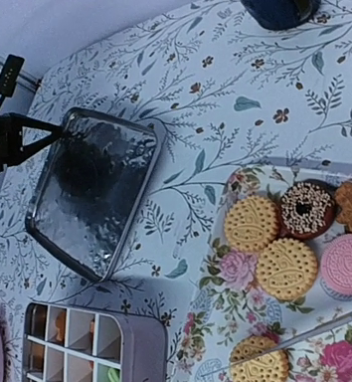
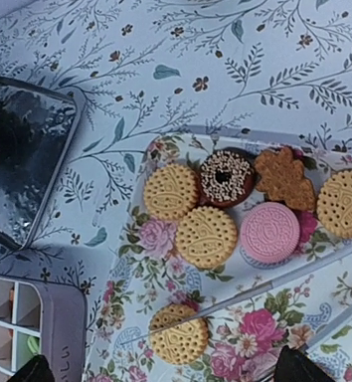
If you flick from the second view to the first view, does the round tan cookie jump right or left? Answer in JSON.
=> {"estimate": "right"}
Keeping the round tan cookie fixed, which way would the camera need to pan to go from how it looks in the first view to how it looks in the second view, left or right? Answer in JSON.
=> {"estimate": "right"}
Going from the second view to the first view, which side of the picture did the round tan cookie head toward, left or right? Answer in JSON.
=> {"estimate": "right"}
